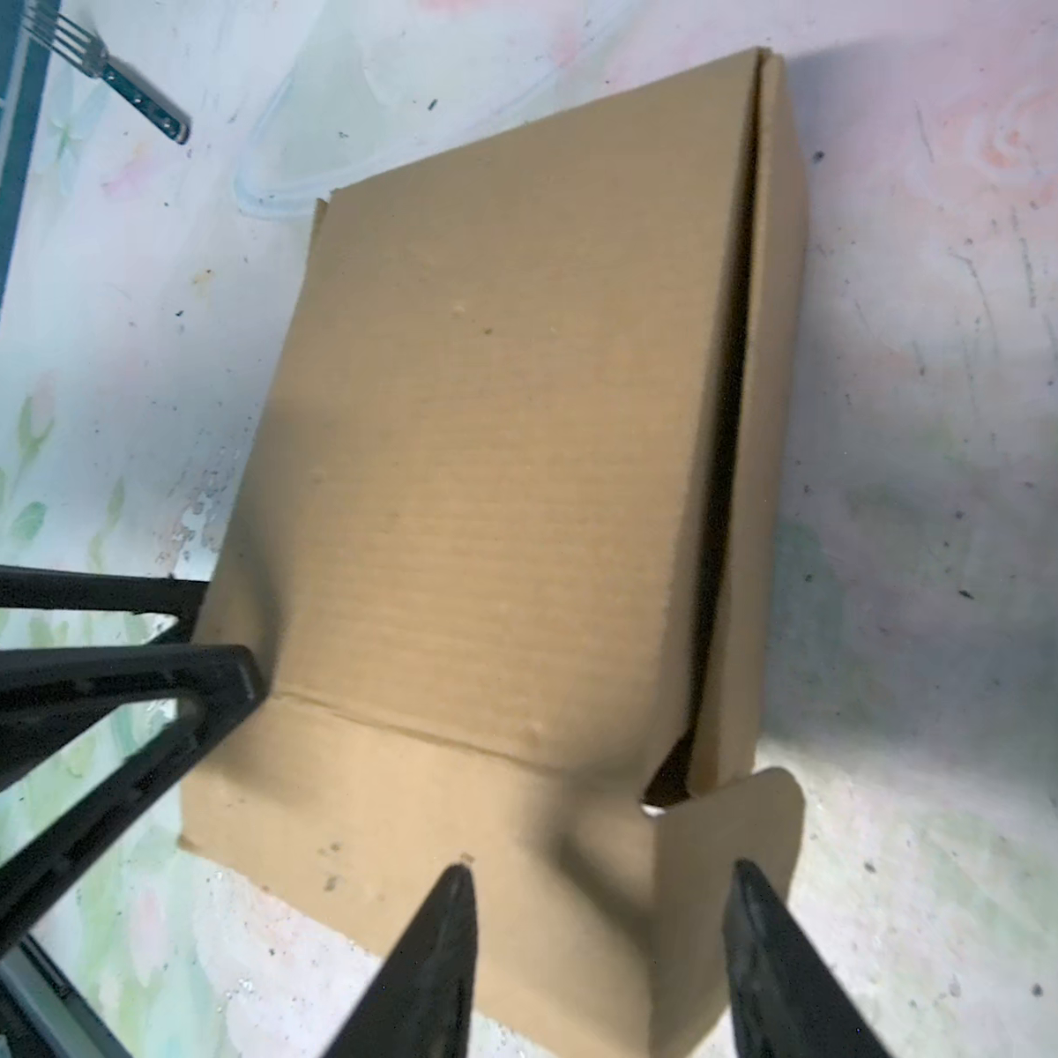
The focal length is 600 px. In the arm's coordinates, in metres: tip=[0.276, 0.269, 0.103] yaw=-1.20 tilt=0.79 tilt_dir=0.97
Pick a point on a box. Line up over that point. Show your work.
Box: at (490, 585)
Where the gripper would land: (612, 876)
Error right in the image ≈ -0.030 m
Error up in the image ≈ 0.049 m
Image right, in the arm's axes = (cos(yaw), sin(yaw)) = (cos(-1.20), sin(-1.20)) = (0.362, -0.932)
Image up, in the arm's axes = (-sin(yaw), cos(yaw)) = (0.932, 0.362)
Move = error right * image right + error up * image up = -0.030 * (0.362, -0.932) + 0.049 * (0.932, 0.362) = (0.035, 0.046) m
Target = tip + move = (0.276, 0.269) + (0.035, 0.046) = (0.311, 0.315) m
Length of the move = sqrt(0.035^2 + 0.046^2) = 0.058 m
Lined up to begin with (within 0.02 m)? 0.058 >= 0.02, so no
